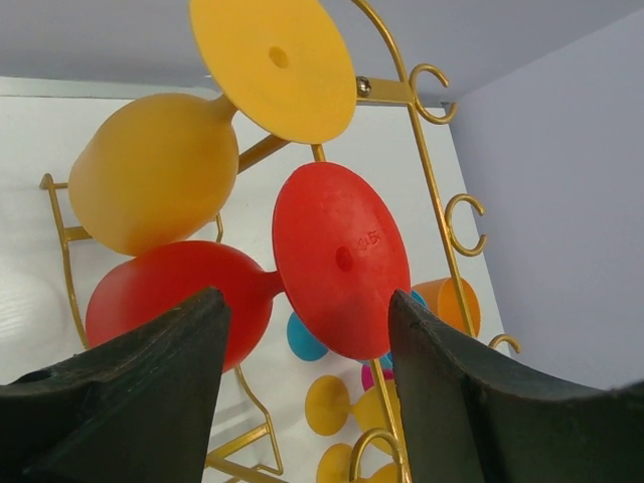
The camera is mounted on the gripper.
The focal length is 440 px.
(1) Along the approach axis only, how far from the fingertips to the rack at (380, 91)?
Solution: Around 4.4 inches forward.
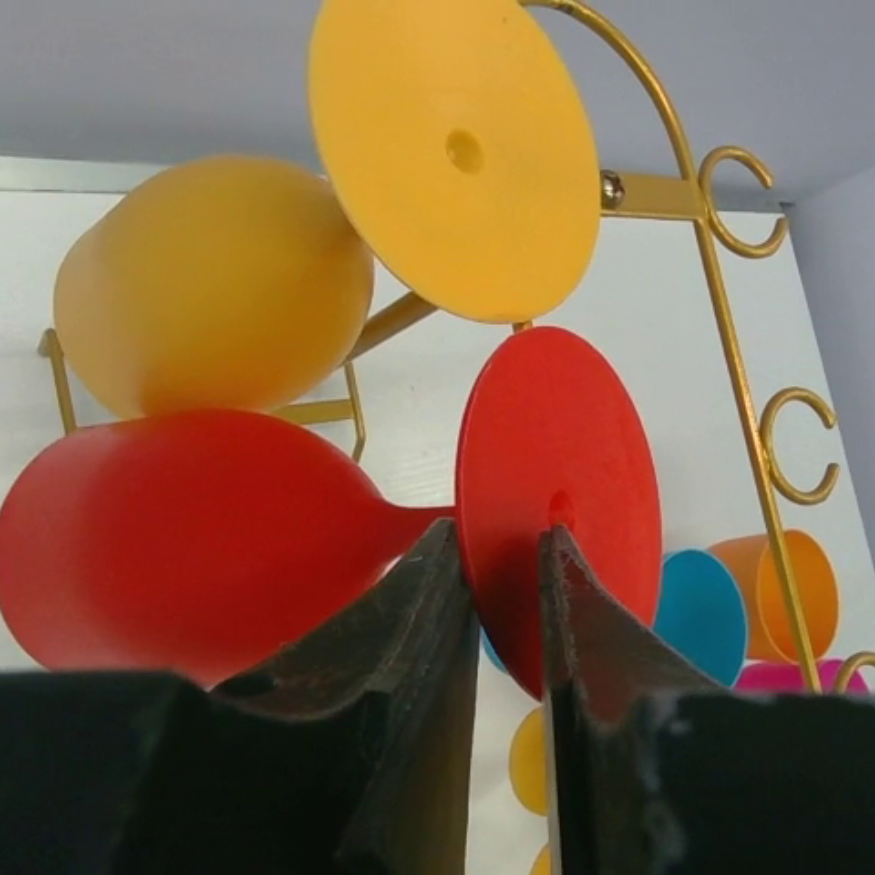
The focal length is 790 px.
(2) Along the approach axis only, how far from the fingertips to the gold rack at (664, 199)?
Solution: Around 4.2 inches forward.
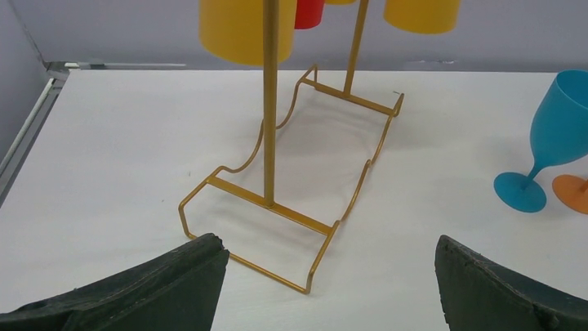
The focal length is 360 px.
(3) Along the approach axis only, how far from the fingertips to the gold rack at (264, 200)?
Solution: Around 5.9 inches forward.
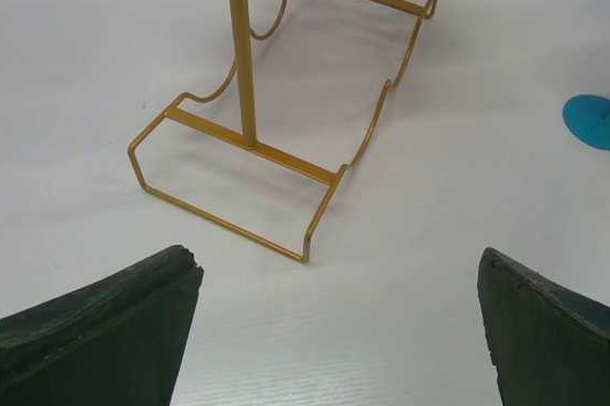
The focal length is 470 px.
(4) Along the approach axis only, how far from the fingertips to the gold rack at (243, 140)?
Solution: Around 7.3 inches forward.
